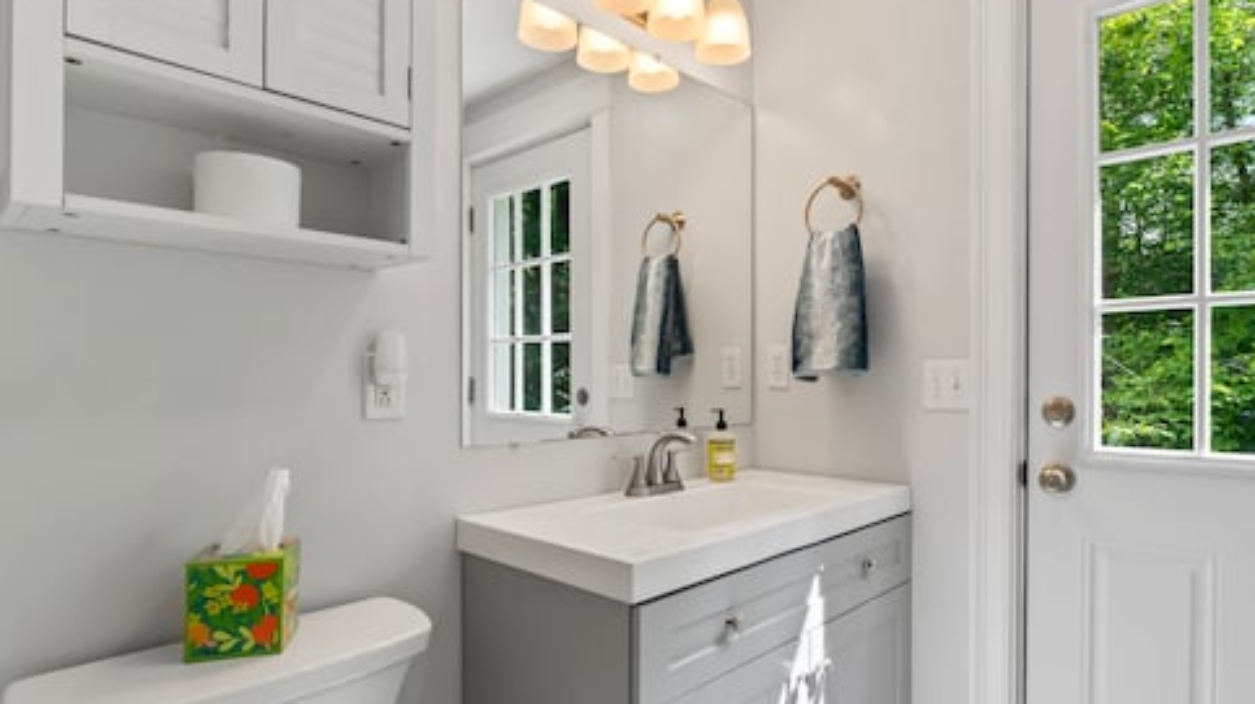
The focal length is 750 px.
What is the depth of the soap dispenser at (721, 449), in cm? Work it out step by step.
Endpoints: (721, 408), (721, 482)
Actual size ≈ 19.6 cm
Size in pixels = 482 - 408 = 74 px
Distance from the camera = focal length × actual size / size in pixels = 750 × 19.6 / 74 = 198.6 cm
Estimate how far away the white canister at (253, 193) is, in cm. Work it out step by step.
Endpoints: (192, 176), (301, 194)
Actual size ≈ 15.7 cm
Size in pixels = √((301 - 192)² + (194 - 176)²) = 110 px
Distance from the camera = focal length × actual size / size in pixels = 750 × 15.7 / 110 = 107.0 cm
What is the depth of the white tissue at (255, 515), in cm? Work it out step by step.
Endpoints: (286, 468), (228, 554)
Actual size ≈ 15.2 cm
Size in pixels = √((286 - 228)² + (554 - 468)²) = 104 px
Distance from the camera = focal length × actual size / size in pixels = 750 × 15.2 / 104 = 109.6 cm
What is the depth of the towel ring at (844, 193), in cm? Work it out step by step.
Endpoints: (804, 203), (864, 203)
Actual size ≈ 15.6 cm
Size in pixels = 864 - 804 = 60 px
Distance from the camera = focal length × actual size / size in pixels = 750 × 15.6 / 60 = 195.0 cm
